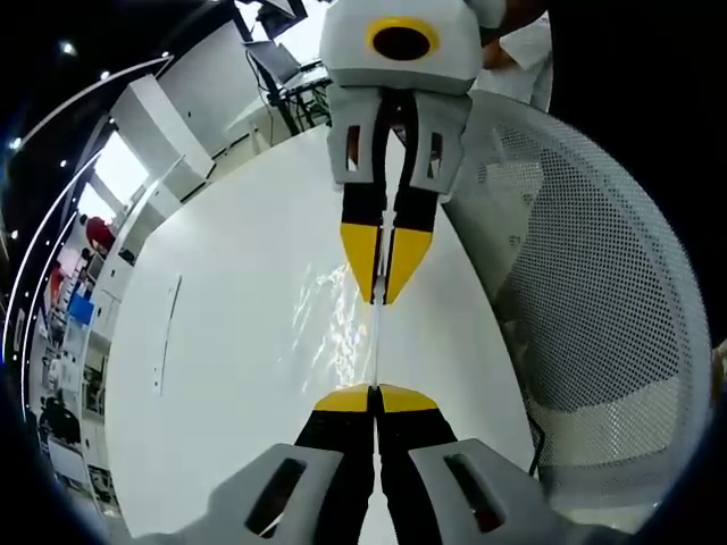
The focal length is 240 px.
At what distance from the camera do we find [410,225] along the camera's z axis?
12.6cm

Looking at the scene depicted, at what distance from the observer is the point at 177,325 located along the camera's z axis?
368 millimetres

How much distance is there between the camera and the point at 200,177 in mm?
2809

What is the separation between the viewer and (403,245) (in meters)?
0.13

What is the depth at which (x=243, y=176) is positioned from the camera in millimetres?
620

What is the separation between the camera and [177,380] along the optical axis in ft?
0.97

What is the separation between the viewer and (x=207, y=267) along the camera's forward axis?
1.400 ft

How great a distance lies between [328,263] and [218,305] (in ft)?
0.71

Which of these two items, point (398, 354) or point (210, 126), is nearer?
point (398, 354)

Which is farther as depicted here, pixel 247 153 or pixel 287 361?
pixel 247 153

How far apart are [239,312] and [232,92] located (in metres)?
4.54

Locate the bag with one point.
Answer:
[376,346]

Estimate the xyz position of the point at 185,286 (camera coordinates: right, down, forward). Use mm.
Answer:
(-413, 32, 425)

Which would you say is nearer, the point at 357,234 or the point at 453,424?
the point at 357,234

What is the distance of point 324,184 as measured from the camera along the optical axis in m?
0.43

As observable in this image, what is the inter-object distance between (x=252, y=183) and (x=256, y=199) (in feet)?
0.33

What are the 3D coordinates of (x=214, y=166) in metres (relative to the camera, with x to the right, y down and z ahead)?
(-2.657, -1.811, 3.195)

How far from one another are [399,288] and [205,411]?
35.1 cm
